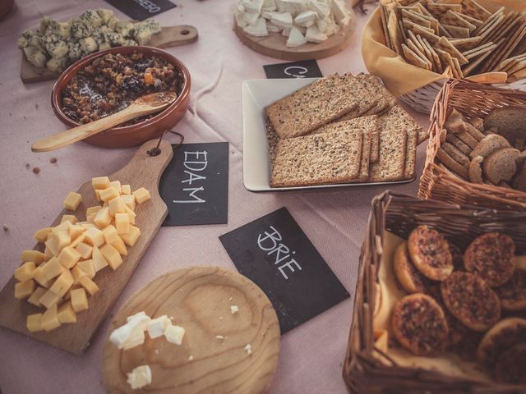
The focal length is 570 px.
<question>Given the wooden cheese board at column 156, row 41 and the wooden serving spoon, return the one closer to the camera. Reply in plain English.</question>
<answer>When the wooden cheese board at column 156, row 41 and the wooden serving spoon are compared by distance to the camera, the closer is the wooden serving spoon.</answer>
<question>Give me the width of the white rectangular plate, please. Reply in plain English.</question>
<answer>The estimated width of the white rectangular plate is 22.8 centimetres.</answer>
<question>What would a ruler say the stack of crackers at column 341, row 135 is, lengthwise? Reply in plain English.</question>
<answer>Judging from the image, the stack of crackers at column 341, row 135 is about 19.5 centimetres long.</answer>
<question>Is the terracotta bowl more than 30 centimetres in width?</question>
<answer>nope</answer>
